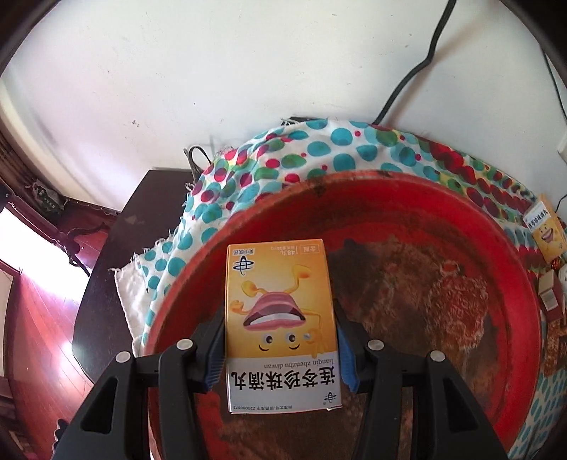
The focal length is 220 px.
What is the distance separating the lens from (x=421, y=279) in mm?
149

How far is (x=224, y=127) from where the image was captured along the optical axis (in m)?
0.275

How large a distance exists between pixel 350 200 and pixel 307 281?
0.291 feet

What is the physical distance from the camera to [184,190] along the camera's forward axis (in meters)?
0.426

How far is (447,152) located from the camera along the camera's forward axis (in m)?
0.186

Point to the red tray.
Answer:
(525, 318)

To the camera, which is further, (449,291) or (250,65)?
(250,65)

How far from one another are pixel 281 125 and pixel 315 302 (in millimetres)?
233

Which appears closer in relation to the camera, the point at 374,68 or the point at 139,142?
the point at 374,68

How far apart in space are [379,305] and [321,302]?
7.5cm

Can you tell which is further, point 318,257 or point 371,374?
point 318,257

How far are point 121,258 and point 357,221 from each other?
0.454 metres

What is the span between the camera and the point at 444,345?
0.402ft

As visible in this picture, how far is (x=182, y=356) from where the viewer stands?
0.216 feet

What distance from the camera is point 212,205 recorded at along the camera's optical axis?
249 mm

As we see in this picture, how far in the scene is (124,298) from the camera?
1.102 feet

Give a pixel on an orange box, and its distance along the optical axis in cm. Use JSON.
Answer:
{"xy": [282, 318], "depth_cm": 9.7}

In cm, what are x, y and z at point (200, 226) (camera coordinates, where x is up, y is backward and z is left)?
(2.1, -24.9, 9.5)

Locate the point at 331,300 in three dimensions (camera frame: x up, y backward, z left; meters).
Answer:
(-0.028, -0.101, -0.025)
